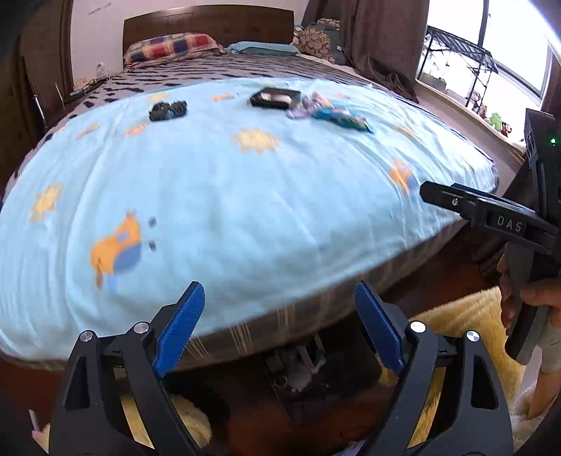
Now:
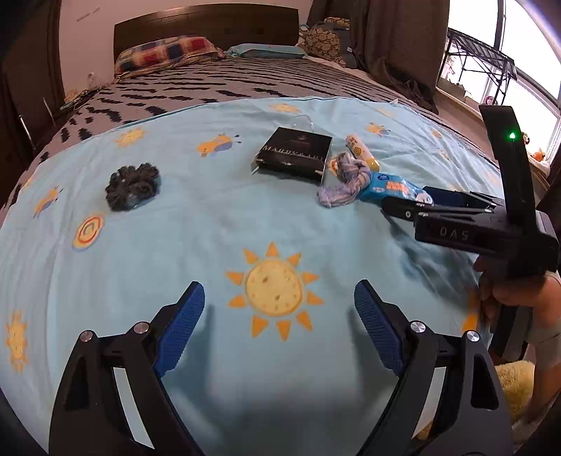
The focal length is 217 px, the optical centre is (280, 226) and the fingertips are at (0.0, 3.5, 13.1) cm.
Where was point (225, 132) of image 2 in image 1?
[229, 92]
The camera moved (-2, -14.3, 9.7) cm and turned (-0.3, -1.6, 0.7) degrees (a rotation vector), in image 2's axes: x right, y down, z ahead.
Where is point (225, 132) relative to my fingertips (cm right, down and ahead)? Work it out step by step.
Same point in image 1: (229, 92)
Lens distortion: too large to triangulate
Depth ~ 28.5 cm
Right of the camera ~ -8.0 cm
Down from the camera ~ -13.6 cm
From the fingertips = (right, down, depth) - fingertips = (-8.0, -13.6, 28.5) - (0.0, 3.5, 13.1) = (-8.0, -17.1, 15.4) cm
Between the fingers? no
